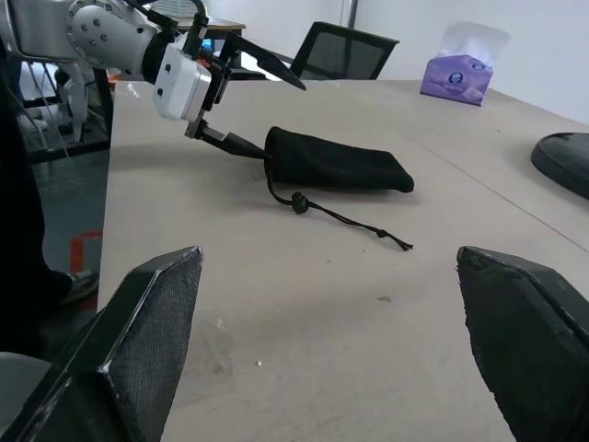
Query: How much depth separates the point at (211, 383) from the point at (294, 183), in mm?
Result: 176 mm.
Query: Who's closer to the camera, the point at (172, 362) or the point at (360, 356)?
Result: The point at (172, 362).
Query: Length of the straight line joining the point at (211, 383) and the point at (384, 219), in mm?
Result: 207 mm.
Query: Looking at this photo, is the point at (158, 55) or the point at (498, 41) farther from where the picture was taken?
Result: The point at (498, 41).
Query: What's the depth of the point at (384, 219) in this frame, in mm?
Result: 329 mm.
Query: Estimate the true distance between the point at (158, 55) and the point at (360, 356). (Unit: mm)
Result: 295 mm.
